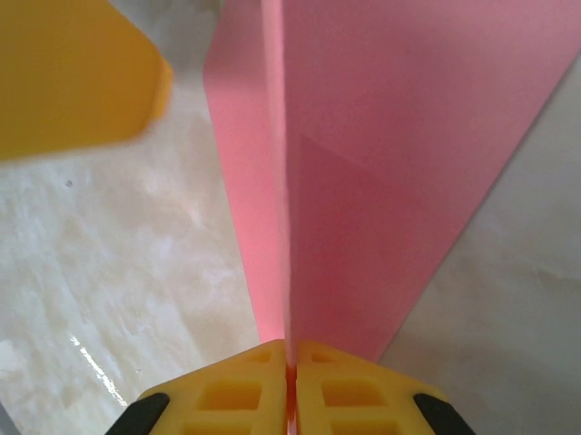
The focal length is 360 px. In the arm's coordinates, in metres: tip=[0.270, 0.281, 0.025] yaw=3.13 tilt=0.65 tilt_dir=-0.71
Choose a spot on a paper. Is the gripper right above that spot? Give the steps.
Paper: pixel (381, 181)
Where the gripper would land: (316, 338)
Offset right in the picture ≈ 0.019 m
Offset up in the picture ≈ 0.045 m
Picture right, in the arm's axes = (cos(yaw), sin(yaw)) = (cos(3.13), sin(3.13)) = (-1.000, 0.012)
Picture up, in the arm's axes = (-sin(yaw), cos(yaw)) = (-0.012, -1.000)
Move = offset right · picture right + offset up · picture up = 0.019 · (-1.000, 0.012) + 0.045 · (-0.012, -1.000) = (-0.020, -0.045) m
Target = tip + move = (0.270, 0.281) + (-0.020, -0.045) = (0.250, 0.236) m
Length of the move = √((-0.020)² + (-0.045)²) = 0.049 m
Lined up (within 0.02 m)? 0.049 ≥ 0.02, so no
